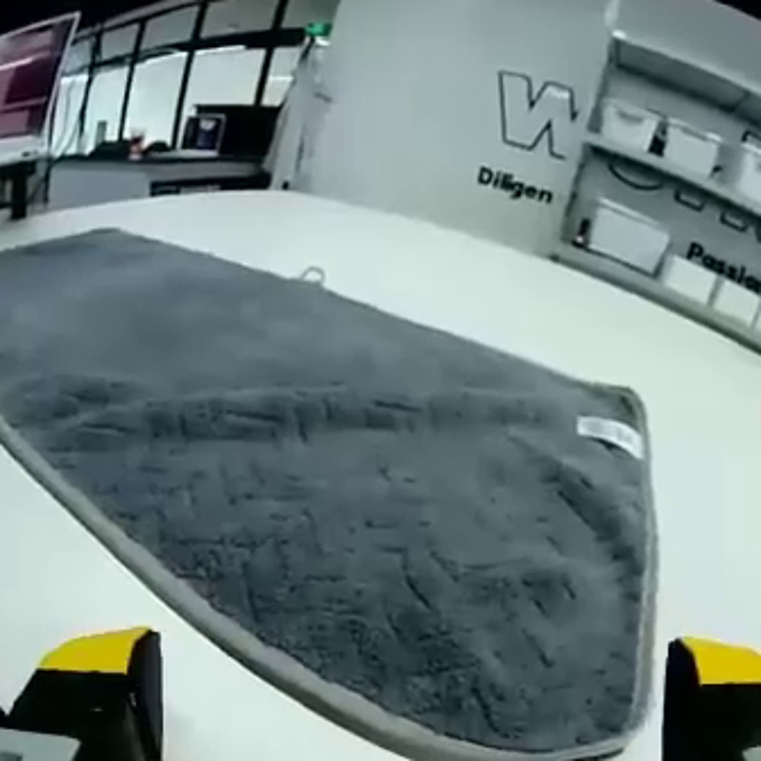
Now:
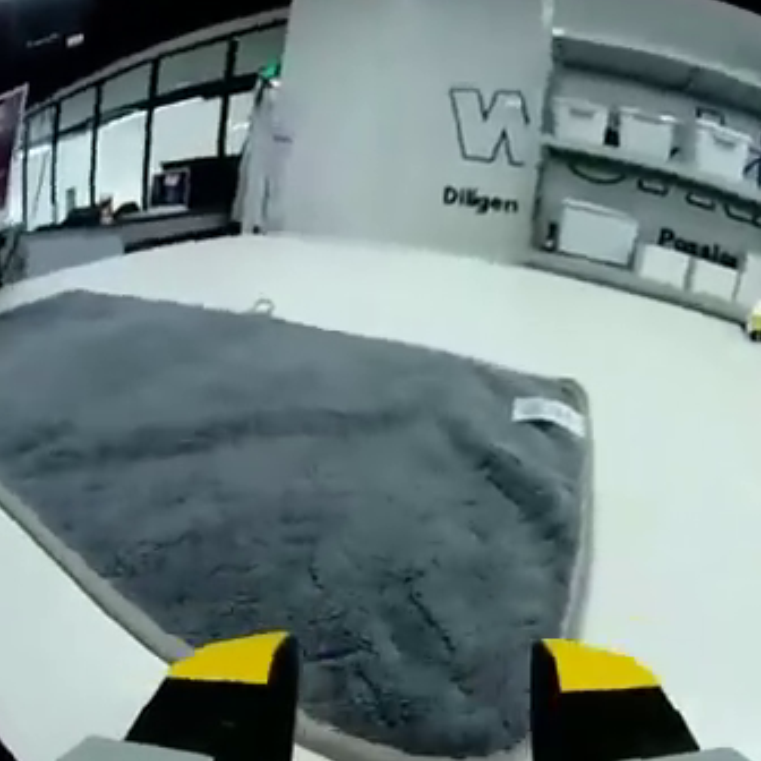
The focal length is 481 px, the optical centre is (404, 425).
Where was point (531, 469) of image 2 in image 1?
[599, 489]
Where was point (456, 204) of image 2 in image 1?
[490, 186]
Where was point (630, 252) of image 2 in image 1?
[658, 261]
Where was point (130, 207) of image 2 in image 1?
[160, 146]
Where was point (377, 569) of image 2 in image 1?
[469, 581]
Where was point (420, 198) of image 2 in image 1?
[453, 174]
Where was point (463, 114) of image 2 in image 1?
[509, 98]
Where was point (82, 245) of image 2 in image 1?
[108, 179]
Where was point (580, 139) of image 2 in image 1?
[625, 143]
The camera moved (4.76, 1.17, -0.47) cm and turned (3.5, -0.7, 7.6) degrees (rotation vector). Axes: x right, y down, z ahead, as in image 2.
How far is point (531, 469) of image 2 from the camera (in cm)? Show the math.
Match in image 1: (599, 489)
Lens distortion: too large to triangulate
Depth by eye ≈ 25.1 cm
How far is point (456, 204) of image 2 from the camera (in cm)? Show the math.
Match in image 1: (490, 186)
Lens distortion: too large to triangulate
Depth by eye ≈ 264.7 cm
